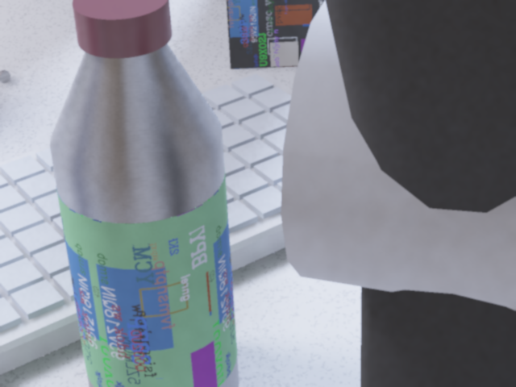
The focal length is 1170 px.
Operator: please estimate depth for the bottle at (144, 206)
Answer in a sentence.
Robot: The z-distance from the camera to the bottle at (144, 206) is 373 millimeters.
Operator: Camera distance of the spot at (208, 356)? Answer in a sentence.
Robot: Along the camera's viewing axis, the spot at (208, 356) is 417 millimeters out.
Operator: What's the range from the camera to the spot at (341, 268)? Answer in a sentence.
Robot: From where the picture was taken, the spot at (341, 268) is about 278 millimeters away.
Operator: From the camera, how far is the spot at (476, 120)? Answer in a sentence.
Robot: The spot at (476, 120) has a depth from the camera of 222 millimeters.
Operator: How far does the spot at (91, 203) lie from the point of view of this shot? Answer in a sentence.
Robot: Relative to the camera, the spot at (91, 203) sits at a depth of 376 millimeters.
